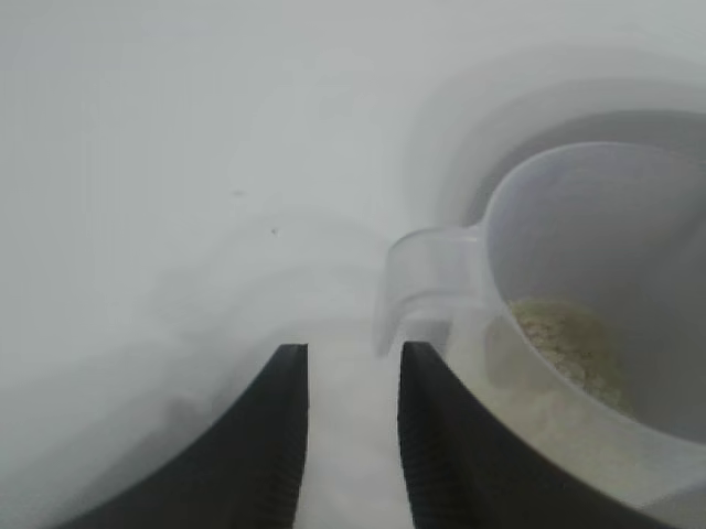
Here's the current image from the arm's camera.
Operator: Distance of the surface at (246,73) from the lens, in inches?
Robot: The surface at (246,73) sits about 10.6 in away.
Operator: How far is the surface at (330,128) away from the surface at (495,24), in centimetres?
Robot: That's roughly 12.2 cm.
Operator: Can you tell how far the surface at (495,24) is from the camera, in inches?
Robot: Close to 12.0 in.
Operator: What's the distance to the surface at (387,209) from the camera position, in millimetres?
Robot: Maybe 225 mm.
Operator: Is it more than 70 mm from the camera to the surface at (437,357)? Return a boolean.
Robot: True
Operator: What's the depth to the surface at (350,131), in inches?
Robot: Close to 9.9 in.
